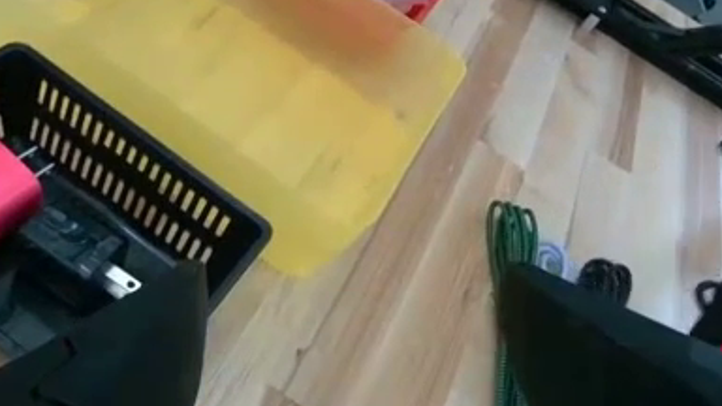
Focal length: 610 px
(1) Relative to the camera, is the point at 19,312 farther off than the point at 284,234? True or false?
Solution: False
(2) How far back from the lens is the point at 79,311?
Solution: Depth: 26.9 cm.
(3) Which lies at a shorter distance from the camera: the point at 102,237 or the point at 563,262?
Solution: The point at 102,237.
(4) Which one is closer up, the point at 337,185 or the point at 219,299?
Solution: Pretty sure it's the point at 219,299.
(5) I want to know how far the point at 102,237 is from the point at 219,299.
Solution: About 6.1 cm.
